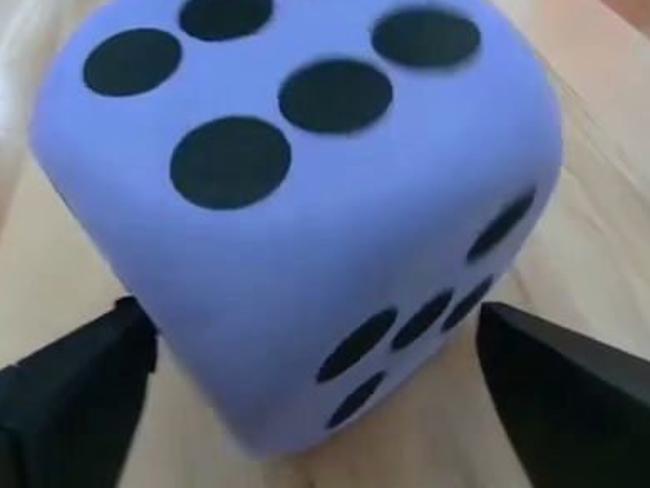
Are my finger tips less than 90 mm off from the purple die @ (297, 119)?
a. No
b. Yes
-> b.
